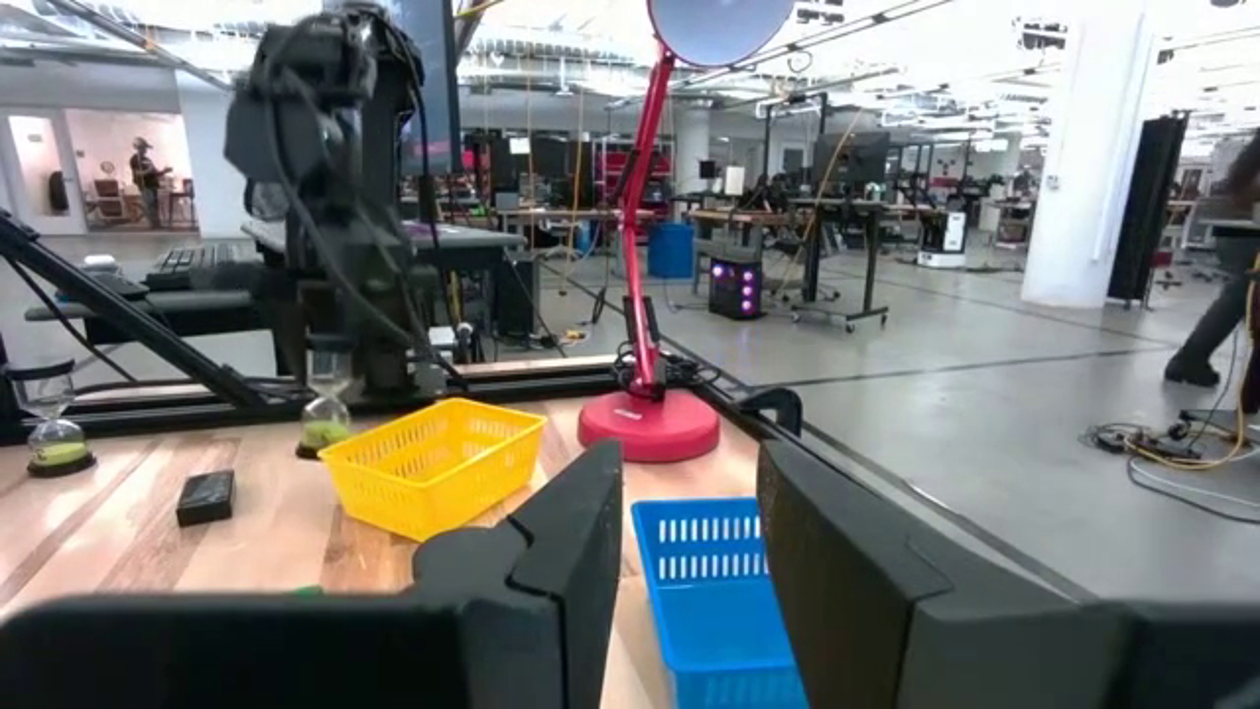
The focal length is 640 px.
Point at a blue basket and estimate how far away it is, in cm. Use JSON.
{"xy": [701, 550], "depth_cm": 41.9}
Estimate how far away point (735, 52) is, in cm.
51.4
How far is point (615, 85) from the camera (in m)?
4.823
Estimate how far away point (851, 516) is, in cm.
7.6
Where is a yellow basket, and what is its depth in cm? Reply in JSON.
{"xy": [436, 451], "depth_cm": 57.6}
